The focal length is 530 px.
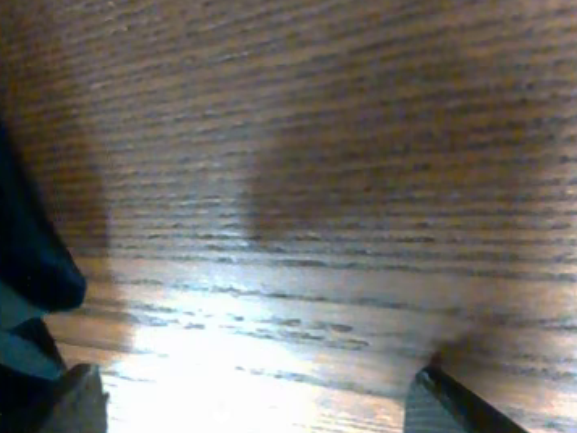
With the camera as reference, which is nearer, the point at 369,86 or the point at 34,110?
the point at 369,86

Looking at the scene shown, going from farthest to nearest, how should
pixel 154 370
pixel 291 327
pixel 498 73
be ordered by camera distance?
pixel 154 370 → pixel 291 327 → pixel 498 73

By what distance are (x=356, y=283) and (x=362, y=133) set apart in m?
0.028

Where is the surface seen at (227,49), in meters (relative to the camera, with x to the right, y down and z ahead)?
(-0.011, -0.029, 0.089)

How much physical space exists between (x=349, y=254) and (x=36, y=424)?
0.183ft

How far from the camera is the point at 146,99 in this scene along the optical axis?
0.099 metres

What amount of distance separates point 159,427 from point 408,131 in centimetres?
10.4

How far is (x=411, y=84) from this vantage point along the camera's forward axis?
0.079 m

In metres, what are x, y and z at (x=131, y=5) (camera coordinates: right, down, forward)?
(-0.029, -0.039, 0.093)

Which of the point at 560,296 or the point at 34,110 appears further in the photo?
the point at 34,110

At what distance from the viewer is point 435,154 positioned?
0.268ft

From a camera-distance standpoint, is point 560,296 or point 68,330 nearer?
point 560,296

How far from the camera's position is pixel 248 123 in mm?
93

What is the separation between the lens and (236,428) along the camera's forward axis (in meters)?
0.126

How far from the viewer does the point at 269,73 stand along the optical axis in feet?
0.286

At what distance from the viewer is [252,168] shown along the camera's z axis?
0.096 metres

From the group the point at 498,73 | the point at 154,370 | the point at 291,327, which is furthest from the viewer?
the point at 154,370

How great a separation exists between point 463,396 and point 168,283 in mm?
65

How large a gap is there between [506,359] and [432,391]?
1.5 cm

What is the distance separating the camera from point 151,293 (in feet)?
0.393

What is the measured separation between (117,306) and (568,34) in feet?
0.351

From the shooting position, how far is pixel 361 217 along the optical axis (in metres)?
0.091

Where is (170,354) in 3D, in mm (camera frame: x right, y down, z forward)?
(-28, 33, 125)
